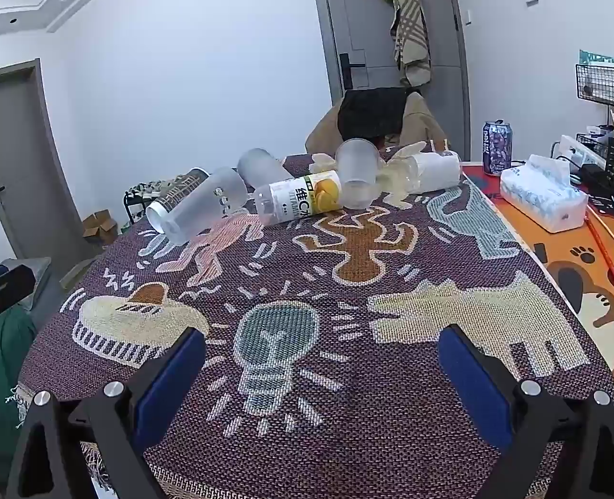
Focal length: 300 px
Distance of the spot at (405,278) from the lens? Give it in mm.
294 millimetres.
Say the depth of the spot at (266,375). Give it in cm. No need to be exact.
22 centimetres.
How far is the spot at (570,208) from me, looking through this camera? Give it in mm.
286 millimetres.
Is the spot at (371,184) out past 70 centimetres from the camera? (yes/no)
No.
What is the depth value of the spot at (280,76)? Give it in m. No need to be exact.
1.61 metres.
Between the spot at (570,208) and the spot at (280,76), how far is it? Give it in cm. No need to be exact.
176 centimetres.
